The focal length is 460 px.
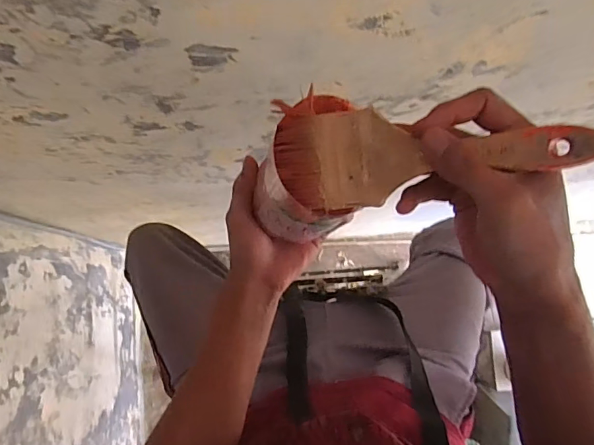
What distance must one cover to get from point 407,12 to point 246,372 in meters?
0.414

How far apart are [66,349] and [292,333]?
4.601ft

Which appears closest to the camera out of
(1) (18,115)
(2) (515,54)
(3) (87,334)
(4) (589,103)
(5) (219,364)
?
(5) (219,364)

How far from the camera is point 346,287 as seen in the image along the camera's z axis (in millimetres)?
654

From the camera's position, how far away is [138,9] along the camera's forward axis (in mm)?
462

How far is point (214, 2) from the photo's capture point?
1.510 ft

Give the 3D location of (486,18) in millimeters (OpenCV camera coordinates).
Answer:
(223, -240, 535)

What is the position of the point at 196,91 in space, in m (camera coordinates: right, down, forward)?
(-0.142, -0.186, 0.653)

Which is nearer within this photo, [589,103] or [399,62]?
[399,62]

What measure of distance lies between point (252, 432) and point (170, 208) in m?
1.162

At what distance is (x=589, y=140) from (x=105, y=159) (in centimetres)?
91.3

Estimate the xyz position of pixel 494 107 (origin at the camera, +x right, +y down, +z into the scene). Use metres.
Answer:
(0.114, -0.067, 0.263)

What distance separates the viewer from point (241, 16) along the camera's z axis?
1.617 feet

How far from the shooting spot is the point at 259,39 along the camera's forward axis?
0.539 m

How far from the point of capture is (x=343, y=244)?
2648 millimetres

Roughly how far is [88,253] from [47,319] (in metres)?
0.410

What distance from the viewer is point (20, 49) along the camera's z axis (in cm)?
52.0

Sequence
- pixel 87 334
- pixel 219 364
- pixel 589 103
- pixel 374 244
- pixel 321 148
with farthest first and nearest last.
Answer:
pixel 374 244
pixel 87 334
pixel 589 103
pixel 219 364
pixel 321 148

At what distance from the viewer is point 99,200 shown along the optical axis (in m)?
1.337

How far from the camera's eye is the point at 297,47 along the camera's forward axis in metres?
0.561

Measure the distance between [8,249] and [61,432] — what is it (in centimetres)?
66.4

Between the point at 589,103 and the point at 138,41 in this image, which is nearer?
the point at 138,41

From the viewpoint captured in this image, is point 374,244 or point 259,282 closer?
point 259,282
